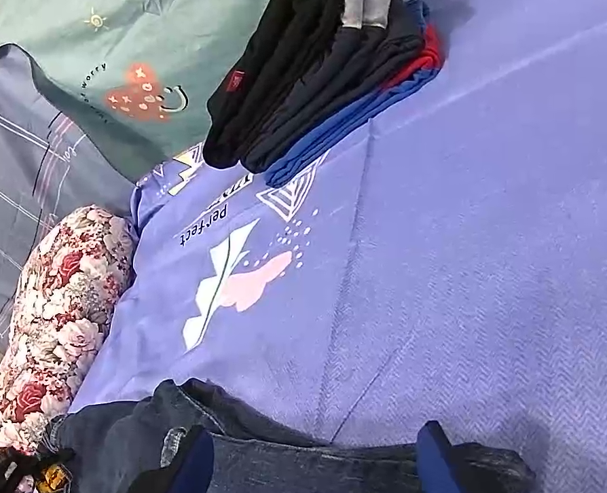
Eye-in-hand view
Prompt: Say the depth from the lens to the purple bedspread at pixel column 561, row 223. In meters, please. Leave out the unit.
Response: 0.166

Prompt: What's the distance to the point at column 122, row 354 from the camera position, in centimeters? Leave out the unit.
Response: 55.0

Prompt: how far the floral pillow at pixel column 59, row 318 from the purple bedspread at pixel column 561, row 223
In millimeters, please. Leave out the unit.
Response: 788

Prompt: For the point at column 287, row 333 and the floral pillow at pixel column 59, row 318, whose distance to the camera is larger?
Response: floral pillow at pixel column 59, row 318

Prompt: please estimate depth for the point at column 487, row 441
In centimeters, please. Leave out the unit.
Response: 13.0

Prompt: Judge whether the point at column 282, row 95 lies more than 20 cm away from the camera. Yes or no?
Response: Yes.

